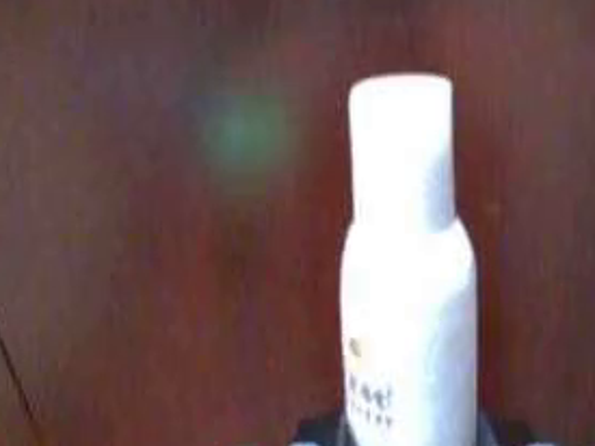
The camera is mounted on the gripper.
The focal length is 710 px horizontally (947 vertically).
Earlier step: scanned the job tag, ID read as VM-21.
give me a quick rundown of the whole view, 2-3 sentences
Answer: A white bottle with a white cap stands right of center against a reddish-brown, wood-like surface. Dark parts, possibly the gripper, show on either side of it at the bottom edge. The image is blurry, with a faint green spot to the left of the bottle.
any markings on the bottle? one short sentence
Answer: It has a small yellowish mark with blurry dark lettering below it, near the bottom of the frame.
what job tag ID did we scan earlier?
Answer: VM-21
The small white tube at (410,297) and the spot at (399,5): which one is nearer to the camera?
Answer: The small white tube at (410,297).
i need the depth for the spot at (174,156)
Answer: 479 millimeters.
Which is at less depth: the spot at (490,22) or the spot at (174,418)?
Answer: The spot at (490,22).
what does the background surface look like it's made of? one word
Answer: Wood
